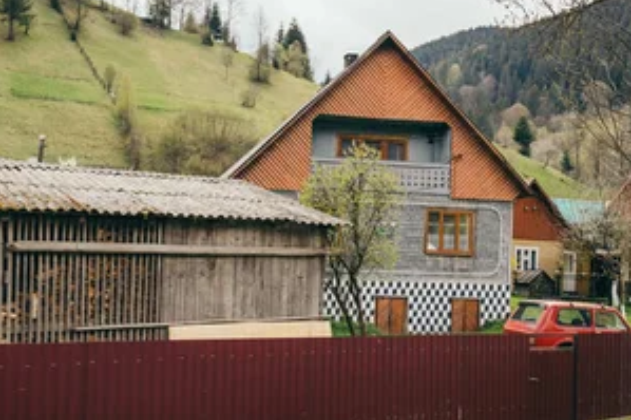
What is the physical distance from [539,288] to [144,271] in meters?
29.7

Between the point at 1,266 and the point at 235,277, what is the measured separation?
15.3 ft

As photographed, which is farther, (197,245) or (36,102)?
(36,102)

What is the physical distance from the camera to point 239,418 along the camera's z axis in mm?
7556

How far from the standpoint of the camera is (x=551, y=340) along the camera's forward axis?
52.2ft

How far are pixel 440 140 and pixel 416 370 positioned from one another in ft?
60.7

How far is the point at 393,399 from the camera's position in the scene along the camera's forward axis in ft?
29.2

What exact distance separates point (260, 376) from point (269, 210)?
25.1ft

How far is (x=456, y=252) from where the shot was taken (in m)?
25.8

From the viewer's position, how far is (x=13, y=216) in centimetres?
1149

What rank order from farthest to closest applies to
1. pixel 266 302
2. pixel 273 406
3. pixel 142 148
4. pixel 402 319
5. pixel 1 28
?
1. pixel 1 28
2. pixel 142 148
3. pixel 402 319
4. pixel 266 302
5. pixel 273 406

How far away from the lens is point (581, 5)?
1491cm

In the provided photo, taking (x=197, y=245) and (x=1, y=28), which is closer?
(x=197, y=245)

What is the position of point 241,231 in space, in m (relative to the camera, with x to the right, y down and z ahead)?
(-1.50, 0.42, 14.55)

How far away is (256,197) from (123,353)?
10.1 metres

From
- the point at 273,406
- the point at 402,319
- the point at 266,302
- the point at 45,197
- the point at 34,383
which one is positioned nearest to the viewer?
the point at 34,383

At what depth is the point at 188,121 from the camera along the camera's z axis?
54.1 metres

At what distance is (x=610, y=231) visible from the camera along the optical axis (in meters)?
31.3

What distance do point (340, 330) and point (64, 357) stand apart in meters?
16.3

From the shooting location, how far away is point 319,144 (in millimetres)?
25558

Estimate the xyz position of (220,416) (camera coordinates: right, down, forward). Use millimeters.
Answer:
(-982, 2119, 7412)

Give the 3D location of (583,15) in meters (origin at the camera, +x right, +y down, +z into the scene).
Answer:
(5.30, -3.88, 15.22)

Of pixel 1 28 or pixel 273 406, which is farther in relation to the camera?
pixel 1 28
